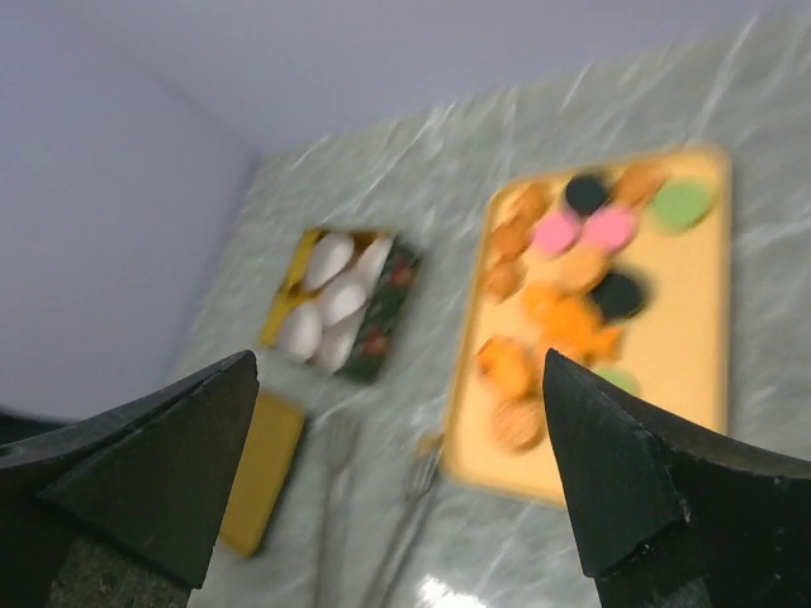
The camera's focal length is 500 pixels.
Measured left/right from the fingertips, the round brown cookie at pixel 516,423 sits 9cm right.
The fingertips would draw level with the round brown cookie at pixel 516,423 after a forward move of 11cm.
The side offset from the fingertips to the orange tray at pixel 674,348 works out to 20cm right.
